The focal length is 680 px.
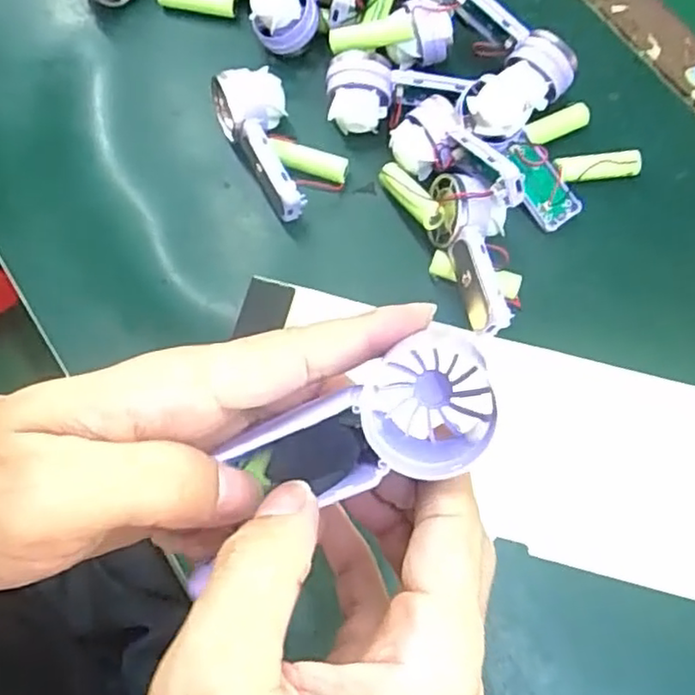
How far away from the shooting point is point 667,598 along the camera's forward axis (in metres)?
0.329

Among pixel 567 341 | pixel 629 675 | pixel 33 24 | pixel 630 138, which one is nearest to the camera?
pixel 629 675

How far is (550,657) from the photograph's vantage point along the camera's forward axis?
32.4cm

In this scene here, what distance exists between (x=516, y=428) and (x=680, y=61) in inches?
10.37

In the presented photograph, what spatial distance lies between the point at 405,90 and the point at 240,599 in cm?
32.6

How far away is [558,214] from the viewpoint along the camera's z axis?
38.6 centimetres

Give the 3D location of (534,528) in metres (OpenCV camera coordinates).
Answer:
(0.095, 0.092, 0.343)

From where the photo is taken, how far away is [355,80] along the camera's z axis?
1.272 feet

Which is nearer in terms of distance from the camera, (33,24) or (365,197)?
(365,197)

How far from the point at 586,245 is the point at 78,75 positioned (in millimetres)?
337

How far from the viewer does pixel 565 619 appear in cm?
32.9

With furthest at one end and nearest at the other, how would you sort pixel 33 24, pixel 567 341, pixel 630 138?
pixel 33 24, pixel 630 138, pixel 567 341

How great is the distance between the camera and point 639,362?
1.204ft

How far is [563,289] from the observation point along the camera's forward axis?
38.0 cm

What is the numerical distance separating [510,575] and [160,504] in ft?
0.705

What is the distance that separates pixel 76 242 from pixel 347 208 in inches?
6.36

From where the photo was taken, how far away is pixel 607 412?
363mm

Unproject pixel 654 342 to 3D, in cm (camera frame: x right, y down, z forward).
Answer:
(16.8, -0.3, 37.1)

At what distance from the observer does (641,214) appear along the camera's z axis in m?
0.397

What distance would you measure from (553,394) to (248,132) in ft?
0.735

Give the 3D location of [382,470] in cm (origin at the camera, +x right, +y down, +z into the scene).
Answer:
(1.0, 3.6, 19.8)

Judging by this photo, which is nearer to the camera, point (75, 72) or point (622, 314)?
point (622, 314)

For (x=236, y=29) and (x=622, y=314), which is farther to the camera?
(x=236, y=29)
